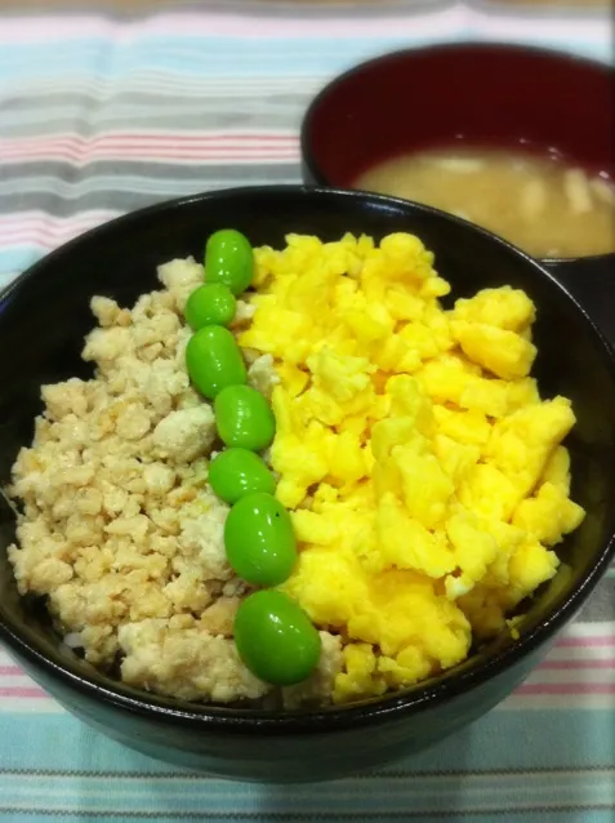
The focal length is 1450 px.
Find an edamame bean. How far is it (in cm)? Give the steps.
Position in the image: (261, 539)
Endpoints: (252, 494), (268, 585)
Apparent size = sqrt((268 - 252)^2 + (585 - 494)^2) = 92 px
Real size ≈ 1.7 cm
Distance from the camera = focal length * real size / apparent size = 1450 * 1.7 / 92 = 26.8 cm
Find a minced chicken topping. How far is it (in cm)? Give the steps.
Position in the image: (139, 511)
Endpoints: (105, 298), (170, 693)
Apparent size = sqrt((170 - 105)^2 + (693 - 298)^2) = 400 px
Real size ≈ 7.7 cm
Distance from the camera = focal length * real size / apparent size = 1450 * 7.7 / 400 = 27.9 cm
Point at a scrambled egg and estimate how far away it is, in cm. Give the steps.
Position in the image: (406, 454)
Endpoints: (364, 237), (449, 663)
Apparent size = sqrt((449 - 364)^2 + (663 - 237)^2) = 434 px
Real size ≈ 8.4 cm
Distance from the camera = focal length * real size / apparent size = 1450 * 8.4 / 434 = 28.1 cm
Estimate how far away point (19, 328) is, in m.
0.30
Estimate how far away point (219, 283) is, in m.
0.31
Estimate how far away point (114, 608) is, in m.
0.27
